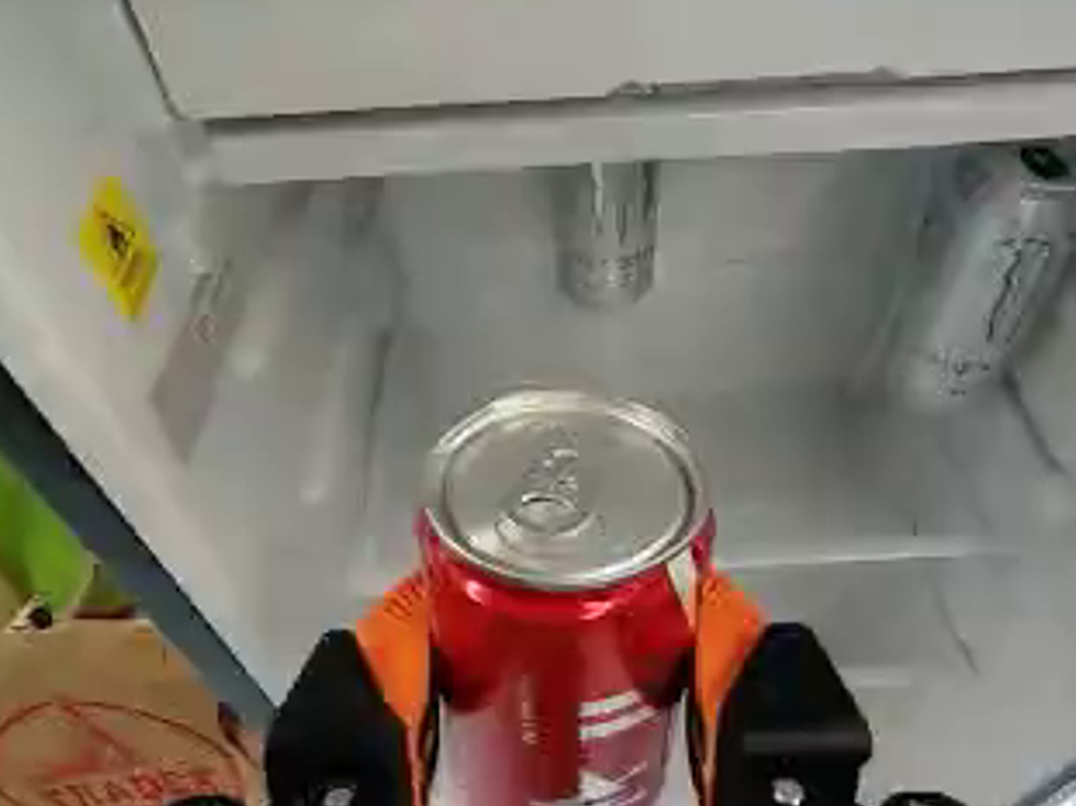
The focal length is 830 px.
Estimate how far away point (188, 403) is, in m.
0.262
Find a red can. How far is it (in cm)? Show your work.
Pixel: (541, 710)
Opposite edges: (434, 627), (690, 627)
Apparent span = 690 - 434 = 256 px
Physical span ≈ 4.9 cm
Depth = focal length × physical span / apparent span = 830 × 4.9 / 256 = 15.9 cm
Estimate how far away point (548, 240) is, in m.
0.589
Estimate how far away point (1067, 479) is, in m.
0.450
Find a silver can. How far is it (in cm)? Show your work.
Pixel: (1001, 233)
Opposite edges: (924, 239), (1042, 304)
Apparent span = √((1042 - 924)² + (304 - 239)²) = 135 px
Physical span ≈ 6.6 cm
Depth = focal length × physical span / apparent span = 830 × 6.6 / 135 = 40.6 cm
